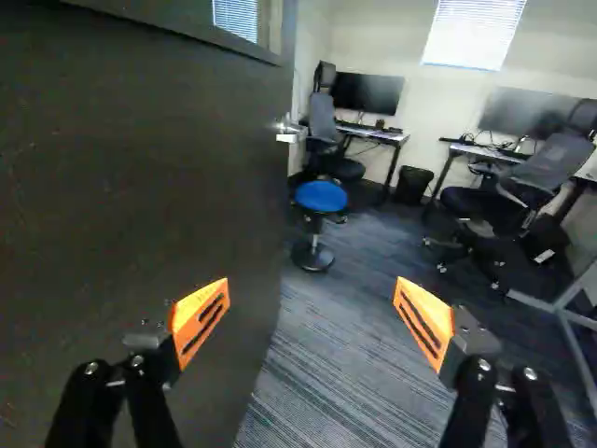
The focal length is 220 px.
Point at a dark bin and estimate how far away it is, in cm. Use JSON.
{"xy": [411, 184], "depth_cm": 259.8}
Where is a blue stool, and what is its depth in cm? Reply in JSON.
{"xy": [321, 198], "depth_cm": 131.6}
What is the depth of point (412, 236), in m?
2.12
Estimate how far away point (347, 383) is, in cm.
101.4
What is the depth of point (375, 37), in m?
2.33
